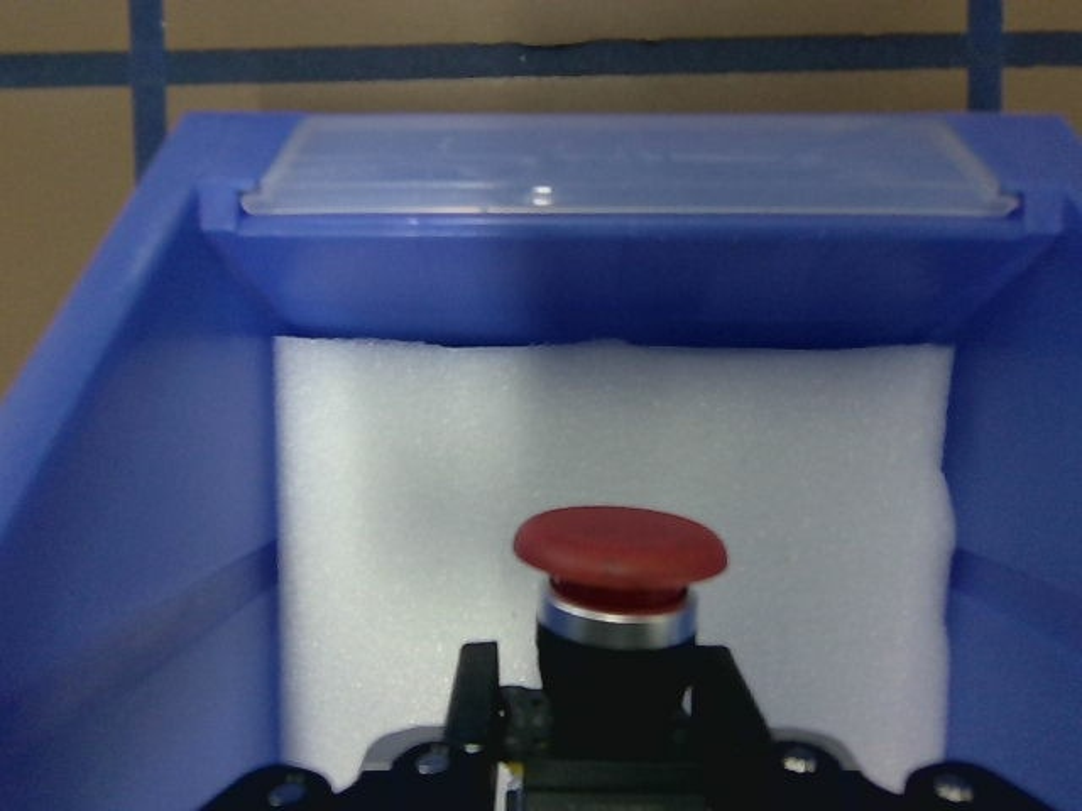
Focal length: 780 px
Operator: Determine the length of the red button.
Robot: Approx. 35 millimeters
